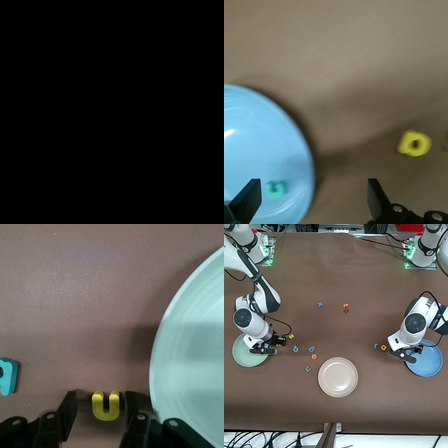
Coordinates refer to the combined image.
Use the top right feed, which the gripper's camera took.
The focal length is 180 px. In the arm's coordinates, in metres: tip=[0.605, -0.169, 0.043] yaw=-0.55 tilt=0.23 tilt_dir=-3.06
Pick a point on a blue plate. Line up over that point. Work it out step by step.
Blue plate: at (232, 140)
Where the gripper would land: (324, 158)
Error right in the image ≈ -0.117 m
Error up in the image ≈ 0.017 m
Image right, in the arm's axes = (cos(yaw), sin(yaw)) = (cos(-0.55), sin(-0.55)) = (0.853, -0.523)
Image up, in the arm's axes = (-sin(yaw), cos(yaw)) = (0.523, 0.853)
Move = error right * image right + error up * image up = -0.117 * (0.853, -0.523) + 0.017 * (0.523, 0.853) = (-0.091, 0.076) m
Goal = tip + move = (0.605, -0.169) + (-0.091, 0.076) = (0.514, -0.093) m
Distance to move = sqrt((-0.091)^2 + 0.076^2) = 0.119 m
Lined up before moving (within 0.02 m)? 0.119 >= 0.02, so no
